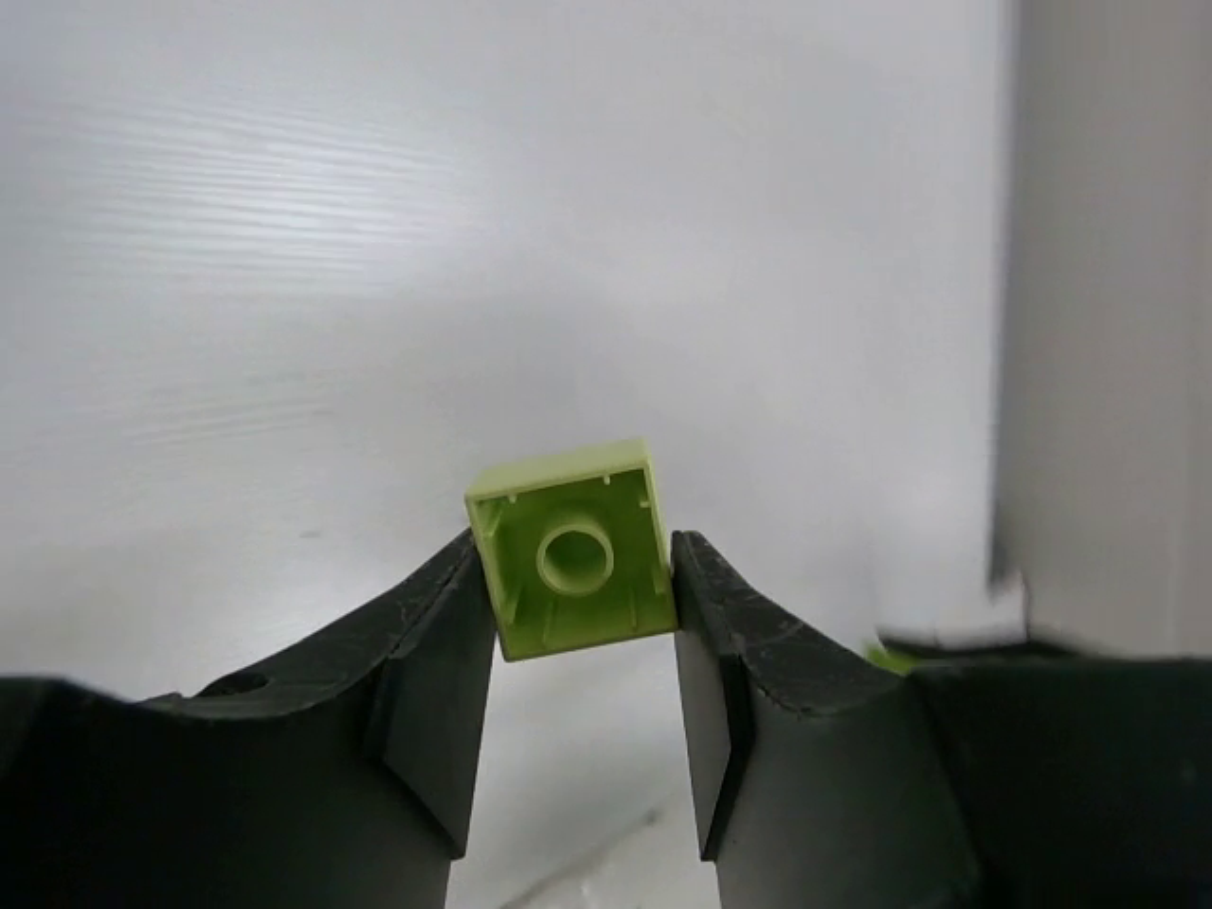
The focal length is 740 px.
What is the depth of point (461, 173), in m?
0.317
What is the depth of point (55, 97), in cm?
22.7
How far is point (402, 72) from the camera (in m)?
0.296
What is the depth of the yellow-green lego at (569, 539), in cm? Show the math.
Actual span ≈ 3.4 cm
Edges: (553, 455), (591, 645)
Apparent span = sqrt((591 - 553)^2 + (645 - 455)^2) = 194 px
Depth = focal length * actual span / apparent span = 740 * 3.4 / 194 = 13.0 cm
